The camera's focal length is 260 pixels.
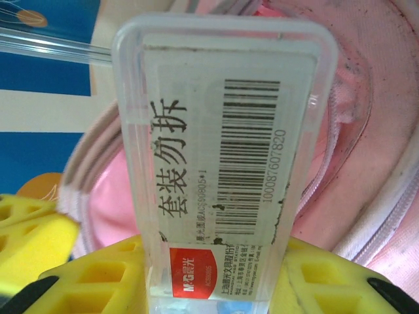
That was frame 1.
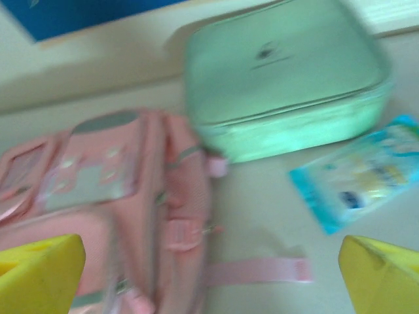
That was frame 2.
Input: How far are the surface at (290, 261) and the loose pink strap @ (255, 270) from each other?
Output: about 4.2 cm
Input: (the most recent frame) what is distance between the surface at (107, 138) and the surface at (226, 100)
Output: about 17.1 cm
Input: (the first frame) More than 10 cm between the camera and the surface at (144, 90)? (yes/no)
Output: no
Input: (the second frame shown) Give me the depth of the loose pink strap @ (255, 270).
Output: about 30.4 cm
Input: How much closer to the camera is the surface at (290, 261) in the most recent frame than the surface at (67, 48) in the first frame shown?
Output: 40.0 cm
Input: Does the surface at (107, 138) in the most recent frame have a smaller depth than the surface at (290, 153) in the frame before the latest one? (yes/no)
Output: no
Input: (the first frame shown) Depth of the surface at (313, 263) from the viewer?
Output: about 7.1 cm
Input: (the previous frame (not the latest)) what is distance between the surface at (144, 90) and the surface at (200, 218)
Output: about 3.6 cm
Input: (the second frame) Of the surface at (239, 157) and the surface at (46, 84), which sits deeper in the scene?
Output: the surface at (46, 84)
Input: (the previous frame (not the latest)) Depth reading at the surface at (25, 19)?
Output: about 59.7 cm
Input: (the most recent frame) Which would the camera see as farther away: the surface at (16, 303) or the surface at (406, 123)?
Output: the surface at (406, 123)
